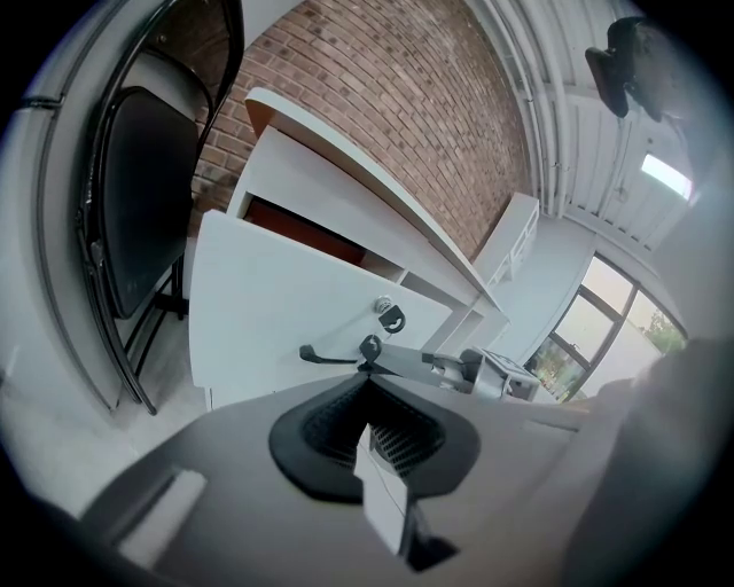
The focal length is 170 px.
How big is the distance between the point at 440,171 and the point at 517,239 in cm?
112.4

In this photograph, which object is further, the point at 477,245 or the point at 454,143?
the point at 477,245

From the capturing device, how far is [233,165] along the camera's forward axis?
1.341 feet

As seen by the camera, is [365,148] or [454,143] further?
[454,143]

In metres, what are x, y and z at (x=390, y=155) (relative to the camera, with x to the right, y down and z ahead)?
(0.087, -0.597, 0.627)

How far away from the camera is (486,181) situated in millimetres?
963

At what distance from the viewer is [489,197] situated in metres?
1.069

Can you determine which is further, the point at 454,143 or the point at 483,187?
the point at 483,187

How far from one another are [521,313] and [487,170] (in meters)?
2.138

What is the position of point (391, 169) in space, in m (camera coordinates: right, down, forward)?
(0.094, -0.552, 0.668)

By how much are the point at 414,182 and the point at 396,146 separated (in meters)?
0.204

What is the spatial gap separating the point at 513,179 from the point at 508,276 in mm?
888

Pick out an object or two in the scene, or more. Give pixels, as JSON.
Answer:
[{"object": "handle", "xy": [328, 359]}, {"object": "small key lock", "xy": [384, 307]}, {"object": "black folding chair", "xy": [150, 206]}]

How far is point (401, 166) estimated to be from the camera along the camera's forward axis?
679 mm

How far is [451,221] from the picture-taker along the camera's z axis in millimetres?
1034

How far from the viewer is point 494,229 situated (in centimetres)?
135.9

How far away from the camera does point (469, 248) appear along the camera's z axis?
1315 millimetres

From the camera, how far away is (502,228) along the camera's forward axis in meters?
1.378
